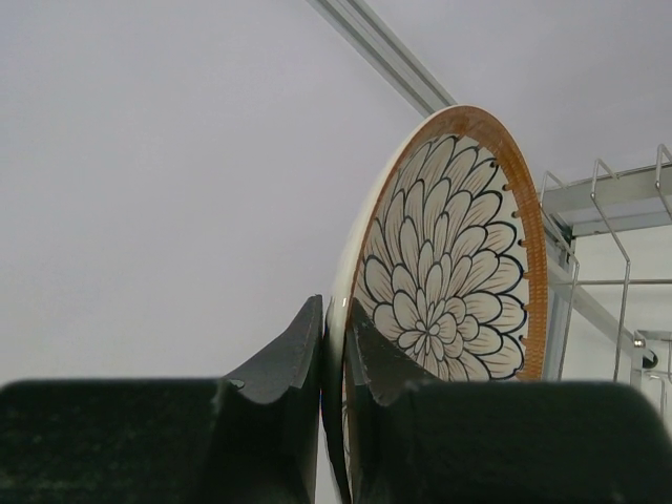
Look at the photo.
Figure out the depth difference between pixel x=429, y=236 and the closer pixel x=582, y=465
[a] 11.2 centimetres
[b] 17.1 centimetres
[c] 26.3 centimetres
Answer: b
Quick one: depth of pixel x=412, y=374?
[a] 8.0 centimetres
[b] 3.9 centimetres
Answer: a
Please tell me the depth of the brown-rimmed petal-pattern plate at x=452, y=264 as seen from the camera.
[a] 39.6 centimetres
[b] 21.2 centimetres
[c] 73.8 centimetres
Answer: b
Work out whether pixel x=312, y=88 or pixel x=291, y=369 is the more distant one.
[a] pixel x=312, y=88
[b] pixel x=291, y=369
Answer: a
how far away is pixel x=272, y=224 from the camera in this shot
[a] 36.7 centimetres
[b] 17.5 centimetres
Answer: a
